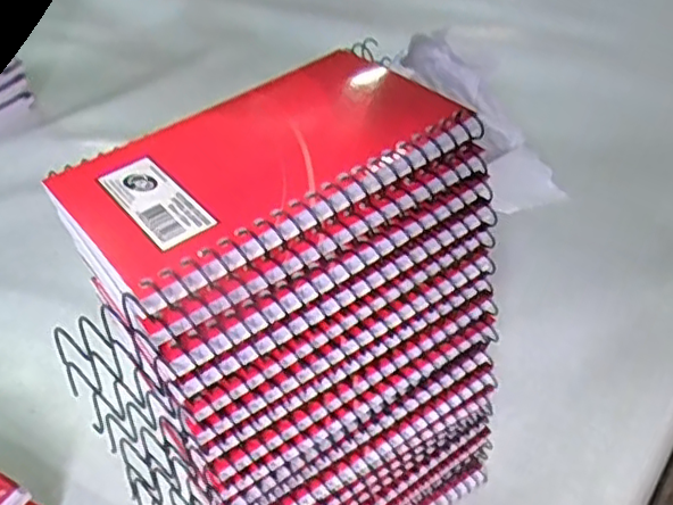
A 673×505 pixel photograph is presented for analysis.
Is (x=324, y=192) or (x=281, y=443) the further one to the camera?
(x=281, y=443)

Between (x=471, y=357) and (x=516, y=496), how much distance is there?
0.371ft

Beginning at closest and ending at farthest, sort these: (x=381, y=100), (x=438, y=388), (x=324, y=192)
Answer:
(x=324, y=192), (x=381, y=100), (x=438, y=388)

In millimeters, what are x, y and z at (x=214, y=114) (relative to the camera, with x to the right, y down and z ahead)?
(-47, -53, 265)

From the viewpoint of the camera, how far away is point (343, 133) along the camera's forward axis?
240mm

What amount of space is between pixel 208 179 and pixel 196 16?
0.695 metres

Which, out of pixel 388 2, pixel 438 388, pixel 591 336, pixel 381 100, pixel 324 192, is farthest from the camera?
pixel 388 2

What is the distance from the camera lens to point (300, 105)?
0.838 ft

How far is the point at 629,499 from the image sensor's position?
0.363 metres

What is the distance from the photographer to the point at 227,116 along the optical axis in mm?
261

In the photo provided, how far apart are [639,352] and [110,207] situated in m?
0.355

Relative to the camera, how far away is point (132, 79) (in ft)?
2.599

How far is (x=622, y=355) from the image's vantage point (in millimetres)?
440

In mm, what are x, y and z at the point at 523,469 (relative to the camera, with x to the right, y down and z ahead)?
(101, 117, 377)

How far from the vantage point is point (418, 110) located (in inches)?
9.63

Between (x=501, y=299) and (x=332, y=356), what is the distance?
23.3cm

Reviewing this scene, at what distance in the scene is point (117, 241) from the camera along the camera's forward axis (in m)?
0.208

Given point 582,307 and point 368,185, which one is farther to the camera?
point 582,307

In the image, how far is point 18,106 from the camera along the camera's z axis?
759mm

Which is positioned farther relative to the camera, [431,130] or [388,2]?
[388,2]

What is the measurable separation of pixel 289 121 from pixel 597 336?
0.289 meters

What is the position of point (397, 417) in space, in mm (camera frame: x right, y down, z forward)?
(25, 69, 290)
